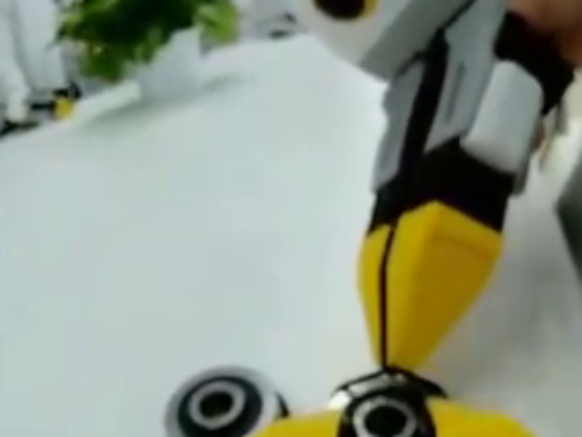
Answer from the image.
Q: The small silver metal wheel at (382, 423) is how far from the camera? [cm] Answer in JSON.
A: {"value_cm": 12.3}
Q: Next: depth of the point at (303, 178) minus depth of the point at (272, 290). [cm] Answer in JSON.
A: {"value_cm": 12.2}
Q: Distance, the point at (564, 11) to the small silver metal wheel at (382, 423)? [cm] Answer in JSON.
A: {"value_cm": 19.1}
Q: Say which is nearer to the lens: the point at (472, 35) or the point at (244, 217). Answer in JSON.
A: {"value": "point at (472, 35)"}
